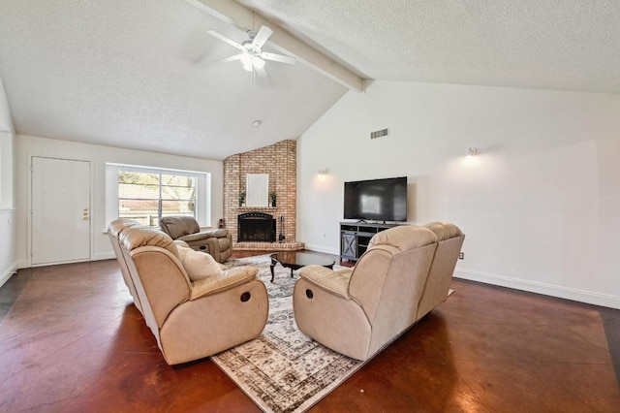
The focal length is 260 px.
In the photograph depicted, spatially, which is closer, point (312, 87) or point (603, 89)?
point (603, 89)

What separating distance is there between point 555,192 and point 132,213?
7.68m

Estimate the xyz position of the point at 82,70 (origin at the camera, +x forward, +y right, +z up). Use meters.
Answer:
(3.53, -3.03, 1.81)

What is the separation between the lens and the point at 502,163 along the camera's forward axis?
385cm

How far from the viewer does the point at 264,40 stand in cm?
300

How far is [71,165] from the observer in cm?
514

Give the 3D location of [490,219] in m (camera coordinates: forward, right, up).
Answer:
(3.97, 2.71, -0.20)

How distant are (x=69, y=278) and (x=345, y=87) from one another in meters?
6.09

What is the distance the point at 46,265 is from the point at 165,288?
504 centimetres

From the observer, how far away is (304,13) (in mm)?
3000

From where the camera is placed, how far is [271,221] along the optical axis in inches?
277

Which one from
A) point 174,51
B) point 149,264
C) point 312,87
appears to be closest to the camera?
point 149,264

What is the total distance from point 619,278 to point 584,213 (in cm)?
79

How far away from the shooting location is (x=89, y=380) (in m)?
1.75

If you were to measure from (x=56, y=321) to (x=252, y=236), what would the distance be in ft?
15.0

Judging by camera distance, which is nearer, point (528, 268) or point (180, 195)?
point (528, 268)

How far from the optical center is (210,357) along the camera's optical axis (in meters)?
1.99

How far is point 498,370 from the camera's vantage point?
188 cm

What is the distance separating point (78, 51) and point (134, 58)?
57 centimetres

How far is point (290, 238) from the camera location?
704 centimetres

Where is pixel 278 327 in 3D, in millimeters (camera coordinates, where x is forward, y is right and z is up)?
(2459, -293, -1122)

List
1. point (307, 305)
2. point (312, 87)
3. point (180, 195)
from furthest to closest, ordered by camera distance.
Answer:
point (180, 195) → point (312, 87) → point (307, 305)
